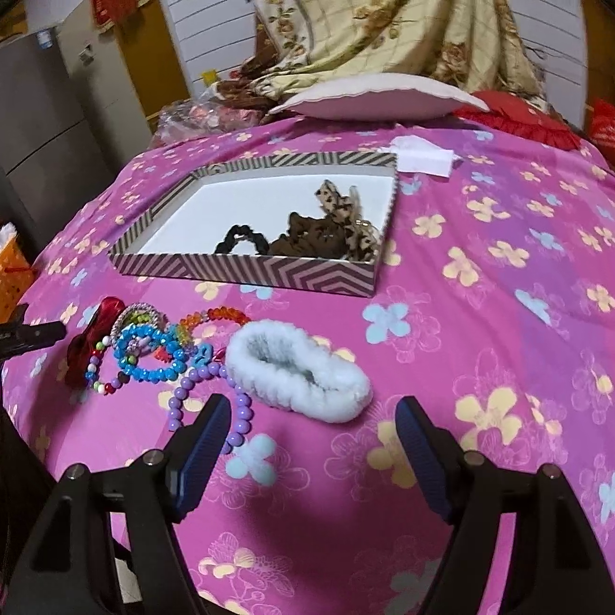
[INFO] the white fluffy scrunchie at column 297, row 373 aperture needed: 4.1 cm
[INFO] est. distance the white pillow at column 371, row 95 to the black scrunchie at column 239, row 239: 40.5 cm
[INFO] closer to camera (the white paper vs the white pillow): The white paper
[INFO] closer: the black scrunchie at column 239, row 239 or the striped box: The striped box
